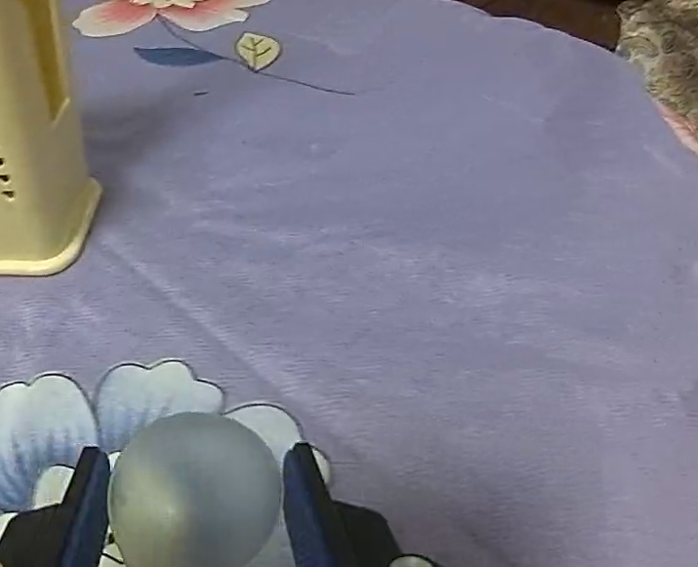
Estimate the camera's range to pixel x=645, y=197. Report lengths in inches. 10.4in
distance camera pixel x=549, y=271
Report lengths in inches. 8.8in
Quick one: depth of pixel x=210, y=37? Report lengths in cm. 37.9cm
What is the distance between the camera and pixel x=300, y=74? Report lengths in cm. 34.1cm
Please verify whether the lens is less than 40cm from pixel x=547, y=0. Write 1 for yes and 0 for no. 0
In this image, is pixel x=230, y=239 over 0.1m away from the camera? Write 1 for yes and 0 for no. 1
